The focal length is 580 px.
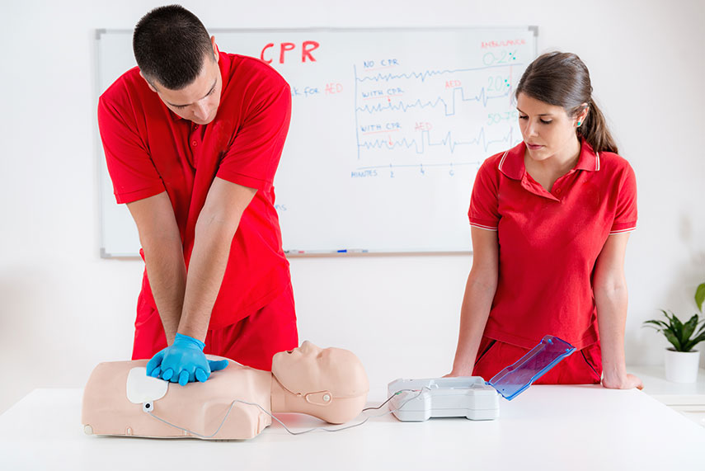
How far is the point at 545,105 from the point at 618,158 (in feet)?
0.84

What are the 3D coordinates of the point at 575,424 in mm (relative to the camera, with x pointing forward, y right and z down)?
(1120, 429, 362)

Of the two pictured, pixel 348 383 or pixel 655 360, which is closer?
pixel 348 383

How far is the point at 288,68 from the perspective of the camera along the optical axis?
2686 mm

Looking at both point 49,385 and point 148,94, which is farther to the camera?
point 49,385

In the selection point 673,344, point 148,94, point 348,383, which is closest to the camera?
point 348,383

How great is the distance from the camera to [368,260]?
277cm

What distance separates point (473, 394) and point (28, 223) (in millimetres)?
2377

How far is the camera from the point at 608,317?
1451 mm

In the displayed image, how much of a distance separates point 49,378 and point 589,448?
8.37ft

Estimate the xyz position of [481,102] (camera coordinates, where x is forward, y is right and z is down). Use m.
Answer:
(2.74, 0.60, -0.62)

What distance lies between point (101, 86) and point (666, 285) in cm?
281

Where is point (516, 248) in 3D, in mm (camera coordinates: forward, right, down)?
(1519, 427, 34)

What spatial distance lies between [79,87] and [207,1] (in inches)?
27.9

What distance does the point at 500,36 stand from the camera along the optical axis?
2.71 metres

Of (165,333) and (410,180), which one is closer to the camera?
(165,333)

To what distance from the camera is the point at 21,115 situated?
106 inches

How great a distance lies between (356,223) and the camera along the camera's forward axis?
2.75 m

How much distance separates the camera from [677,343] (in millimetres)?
2588

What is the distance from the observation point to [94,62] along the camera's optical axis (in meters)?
2.68

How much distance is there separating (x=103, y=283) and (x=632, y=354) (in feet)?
8.33

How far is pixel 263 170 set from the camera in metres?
1.37

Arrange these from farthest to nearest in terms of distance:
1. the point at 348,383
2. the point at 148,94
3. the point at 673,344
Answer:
the point at 673,344 → the point at 148,94 → the point at 348,383
